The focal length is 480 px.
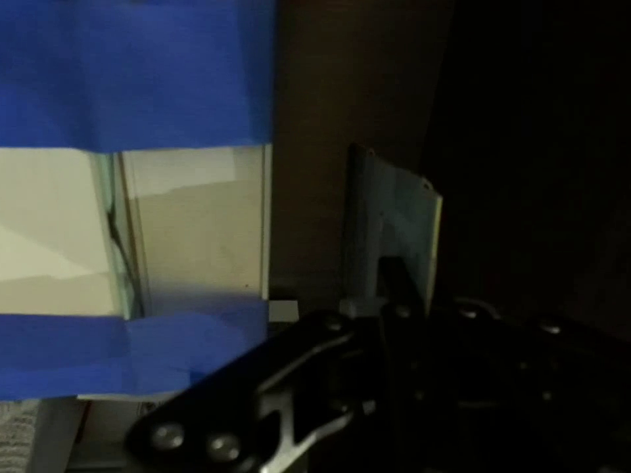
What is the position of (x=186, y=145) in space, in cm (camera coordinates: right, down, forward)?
(-4.6, -3.2, 17.2)

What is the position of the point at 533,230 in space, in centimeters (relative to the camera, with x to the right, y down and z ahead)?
(13.1, -0.4, 28.8)

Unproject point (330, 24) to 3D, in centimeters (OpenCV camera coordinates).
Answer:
(1.3, -18.0, 40.8)

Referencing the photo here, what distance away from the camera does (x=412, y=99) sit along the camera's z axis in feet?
1.49

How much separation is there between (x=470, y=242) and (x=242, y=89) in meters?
0.26

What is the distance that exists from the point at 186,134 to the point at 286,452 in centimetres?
11.4

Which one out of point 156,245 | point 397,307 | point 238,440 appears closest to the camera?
point 238,440

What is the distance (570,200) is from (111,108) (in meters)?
0.23

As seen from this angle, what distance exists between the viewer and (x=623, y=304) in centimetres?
21.7

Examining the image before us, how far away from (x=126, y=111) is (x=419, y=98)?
348mm

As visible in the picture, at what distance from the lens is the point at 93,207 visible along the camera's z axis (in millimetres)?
181

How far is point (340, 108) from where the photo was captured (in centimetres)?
44.8

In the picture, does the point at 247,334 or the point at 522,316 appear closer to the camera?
the point at 247,334

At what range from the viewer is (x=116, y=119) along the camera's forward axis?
0.16 metres

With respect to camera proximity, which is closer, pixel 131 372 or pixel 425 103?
pixel 131 372

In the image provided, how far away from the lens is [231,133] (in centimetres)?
17.7

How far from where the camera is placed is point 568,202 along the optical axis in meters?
0.26

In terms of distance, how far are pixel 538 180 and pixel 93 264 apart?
0.796 feet

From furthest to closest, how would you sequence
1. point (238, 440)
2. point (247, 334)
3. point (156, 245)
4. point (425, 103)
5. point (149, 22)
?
1. point (425, 103)
2. point (247, 334)
3. point (156, 245)
4. point (149, 22)
5. point (238, 440)

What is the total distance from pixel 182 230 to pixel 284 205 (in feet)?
0.96

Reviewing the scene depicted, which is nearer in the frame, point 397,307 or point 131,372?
point 397,307

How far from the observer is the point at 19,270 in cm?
18.9

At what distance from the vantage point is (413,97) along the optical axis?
45.4 cm
